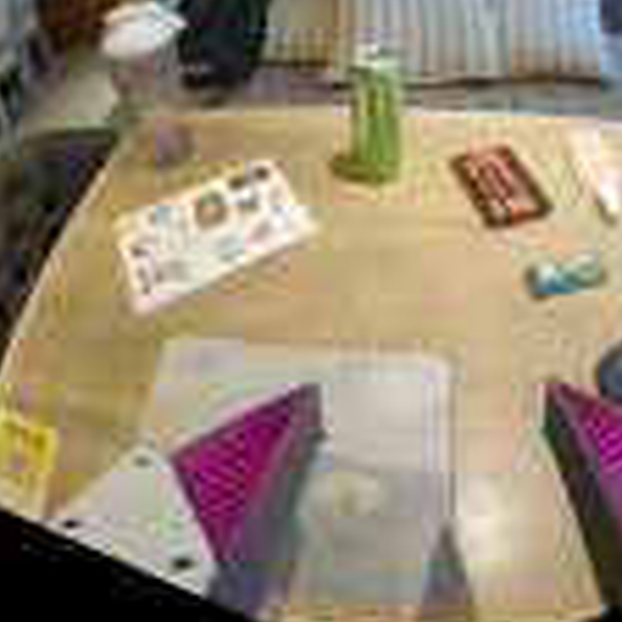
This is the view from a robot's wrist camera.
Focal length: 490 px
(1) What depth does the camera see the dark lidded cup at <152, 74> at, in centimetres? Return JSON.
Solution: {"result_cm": 50.3}
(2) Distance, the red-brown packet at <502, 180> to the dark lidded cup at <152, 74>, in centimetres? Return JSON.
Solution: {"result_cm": 42.9}
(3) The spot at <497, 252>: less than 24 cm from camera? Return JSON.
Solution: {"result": false}
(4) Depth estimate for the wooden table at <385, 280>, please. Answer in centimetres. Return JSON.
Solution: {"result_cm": 46.4}
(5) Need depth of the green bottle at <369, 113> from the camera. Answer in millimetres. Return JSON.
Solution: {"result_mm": 469}
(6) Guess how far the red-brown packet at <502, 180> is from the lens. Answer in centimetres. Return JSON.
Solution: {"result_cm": 50.0}
